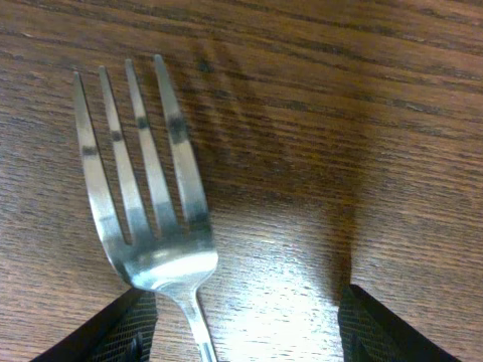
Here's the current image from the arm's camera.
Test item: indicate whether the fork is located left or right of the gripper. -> Left
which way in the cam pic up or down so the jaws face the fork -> Up
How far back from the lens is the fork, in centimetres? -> 8.9 cm
